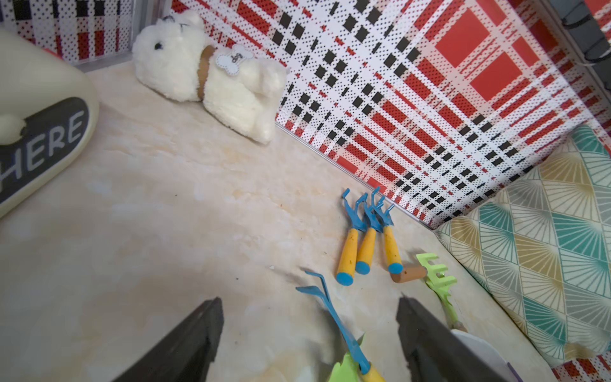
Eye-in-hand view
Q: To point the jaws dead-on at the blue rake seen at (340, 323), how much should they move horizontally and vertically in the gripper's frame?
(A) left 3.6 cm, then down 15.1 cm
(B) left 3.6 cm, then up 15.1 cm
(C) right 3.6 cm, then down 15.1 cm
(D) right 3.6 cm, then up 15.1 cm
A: C
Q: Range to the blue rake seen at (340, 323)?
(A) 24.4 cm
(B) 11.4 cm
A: A
